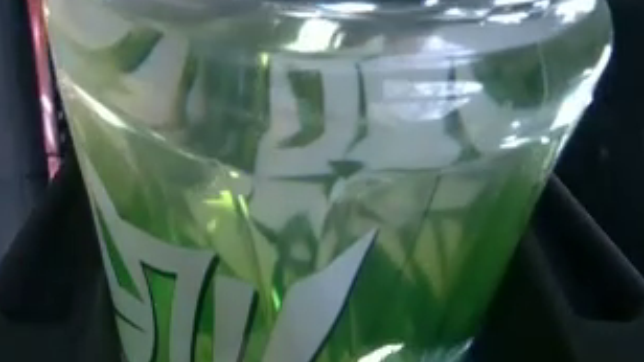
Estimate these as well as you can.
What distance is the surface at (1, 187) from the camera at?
It's roughly 215.4 centimeters from the lens.
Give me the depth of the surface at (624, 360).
About 8.0 centimeters.
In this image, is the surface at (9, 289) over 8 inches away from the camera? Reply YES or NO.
NO
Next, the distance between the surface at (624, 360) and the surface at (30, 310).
I'd say 6.9 centimeters.
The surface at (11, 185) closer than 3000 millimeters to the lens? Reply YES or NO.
YES
